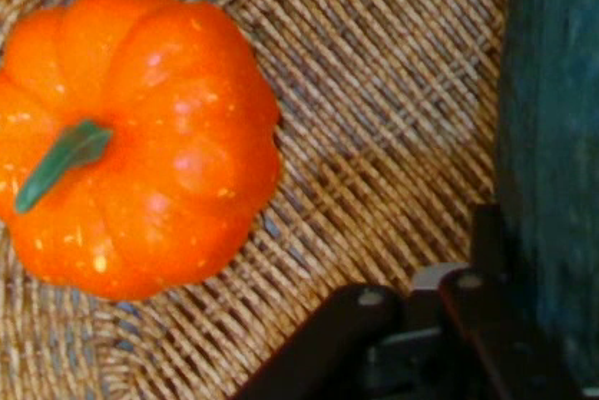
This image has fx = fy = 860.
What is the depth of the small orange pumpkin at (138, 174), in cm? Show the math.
Physical span ≈ 7.6 cm
Endpoints: (75, 4), (180, 284)
Apparent span = √((180 − 75)² + (284 − 4)²) = 299 px
Distance from the camera = focal length × physical span ÷ apparent span = 860 × 7.6 ÷ 299 = 21.9 cm
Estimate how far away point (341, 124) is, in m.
0.26
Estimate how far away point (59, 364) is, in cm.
26.1
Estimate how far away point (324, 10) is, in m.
0.26
